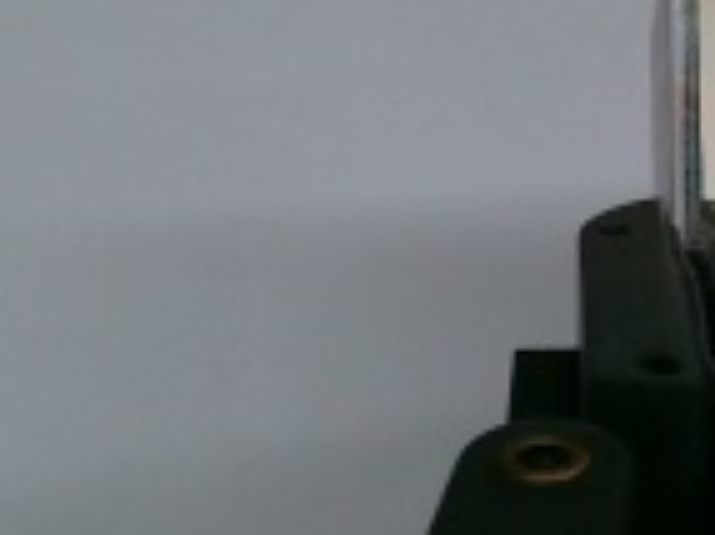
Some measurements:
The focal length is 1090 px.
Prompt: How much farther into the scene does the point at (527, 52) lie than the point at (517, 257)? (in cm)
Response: 4.4 cm

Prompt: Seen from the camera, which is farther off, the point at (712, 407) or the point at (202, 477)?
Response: the point at (202, 477)

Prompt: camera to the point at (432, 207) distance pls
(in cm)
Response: 24.5 cm

